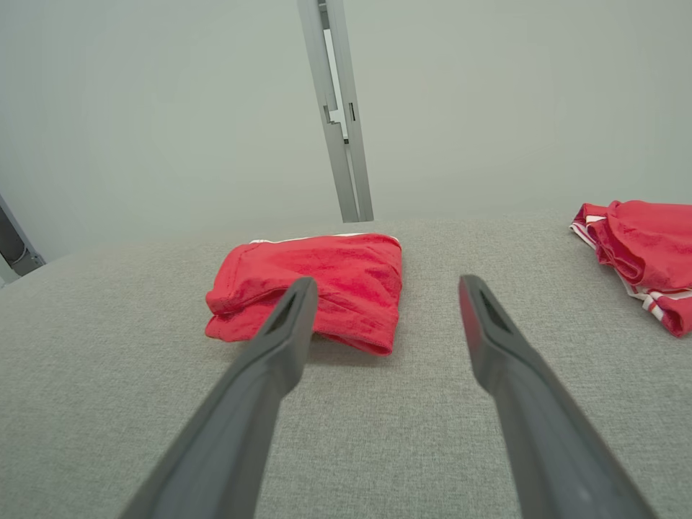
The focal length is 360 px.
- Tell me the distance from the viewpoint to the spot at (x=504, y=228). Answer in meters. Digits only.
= 0.423
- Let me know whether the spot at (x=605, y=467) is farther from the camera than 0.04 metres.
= yes
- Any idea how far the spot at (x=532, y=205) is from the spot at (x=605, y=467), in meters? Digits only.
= 0.804
